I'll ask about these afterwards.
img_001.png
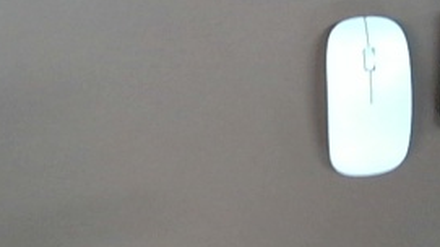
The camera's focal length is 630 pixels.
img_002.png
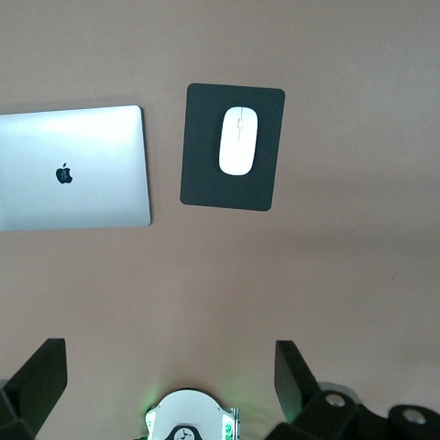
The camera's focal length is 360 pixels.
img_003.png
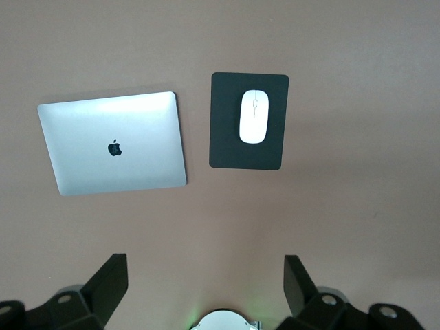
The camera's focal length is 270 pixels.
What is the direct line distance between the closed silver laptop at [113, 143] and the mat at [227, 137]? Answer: 0.255 m.
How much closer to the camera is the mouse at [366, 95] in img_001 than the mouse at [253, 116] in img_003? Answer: 0.142 m.
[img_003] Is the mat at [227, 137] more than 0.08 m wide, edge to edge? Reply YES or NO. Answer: YES.
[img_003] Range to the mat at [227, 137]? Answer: 0.597 m.
